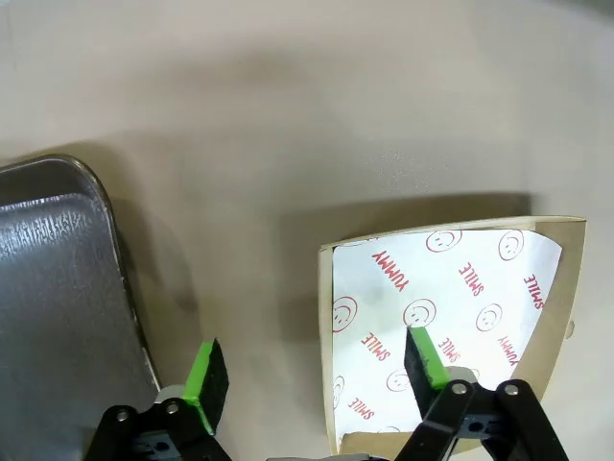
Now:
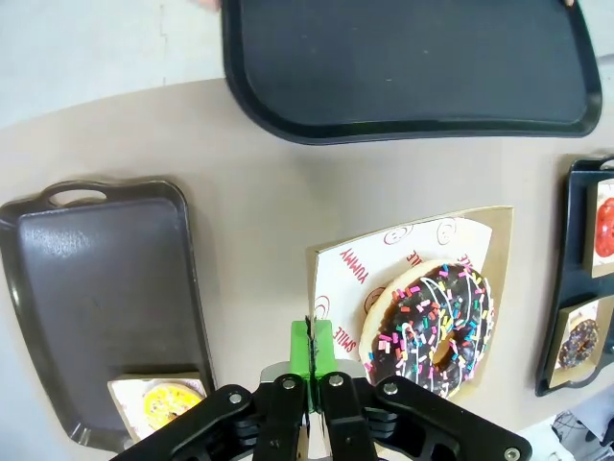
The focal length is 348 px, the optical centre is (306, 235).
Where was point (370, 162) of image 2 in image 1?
[536, 117]
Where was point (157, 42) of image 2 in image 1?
out of view
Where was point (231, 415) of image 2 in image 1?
on the gripper
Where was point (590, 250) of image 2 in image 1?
out of view
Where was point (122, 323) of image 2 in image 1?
[55, 411]
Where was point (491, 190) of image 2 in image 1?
out of view
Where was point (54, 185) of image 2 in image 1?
out of view
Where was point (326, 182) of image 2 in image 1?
[456, 154]
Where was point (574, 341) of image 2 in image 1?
out of view
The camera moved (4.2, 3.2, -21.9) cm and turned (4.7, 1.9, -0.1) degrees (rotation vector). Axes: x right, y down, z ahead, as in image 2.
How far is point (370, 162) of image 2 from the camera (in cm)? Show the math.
Same point in image 1: (536, 117)
Lens distortion: too large to triangulate
Depth ≈ 37.0 cm
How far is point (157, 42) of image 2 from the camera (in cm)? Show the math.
Same point in image 1: out of view, so can't triangulate
Depth ≈ 32.9 cm
